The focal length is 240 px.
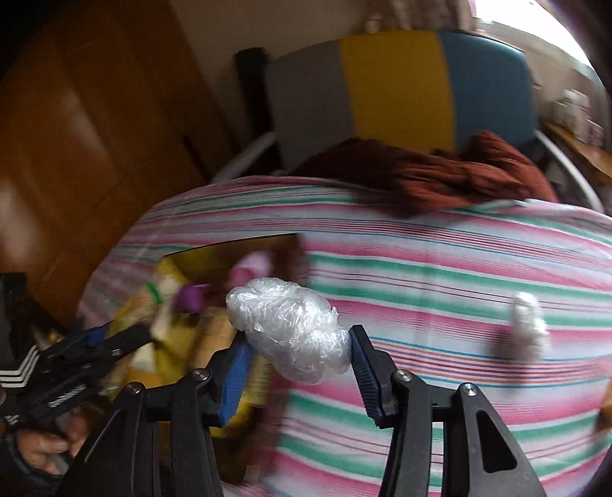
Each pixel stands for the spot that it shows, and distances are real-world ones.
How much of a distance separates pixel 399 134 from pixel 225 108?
1.102m

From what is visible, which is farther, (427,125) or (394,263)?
(427,125)

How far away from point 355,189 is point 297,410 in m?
0.368

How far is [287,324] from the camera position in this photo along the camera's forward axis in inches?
3.93

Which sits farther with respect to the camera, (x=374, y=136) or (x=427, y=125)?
(x=374, y=136)

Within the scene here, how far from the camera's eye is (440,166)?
305mm

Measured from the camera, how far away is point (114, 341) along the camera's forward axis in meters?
0.134

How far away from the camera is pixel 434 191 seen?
0.996 ft

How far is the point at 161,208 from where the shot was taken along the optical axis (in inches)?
29.25

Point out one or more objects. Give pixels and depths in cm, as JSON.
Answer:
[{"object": "plastic wad", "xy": [293, 329], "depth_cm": 9.9}]

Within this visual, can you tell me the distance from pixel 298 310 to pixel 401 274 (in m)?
0.205

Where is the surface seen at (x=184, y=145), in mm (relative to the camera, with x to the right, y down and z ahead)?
(-630, -660, 1042)

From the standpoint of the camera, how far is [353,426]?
17.3cm

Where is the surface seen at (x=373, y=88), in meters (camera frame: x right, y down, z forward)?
(0.266, -0.654, 0.645)

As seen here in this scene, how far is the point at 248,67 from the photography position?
2.688 ft

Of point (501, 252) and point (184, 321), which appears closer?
point (501, 252)

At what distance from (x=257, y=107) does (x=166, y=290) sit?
1048mm

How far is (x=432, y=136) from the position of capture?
664 millimetres
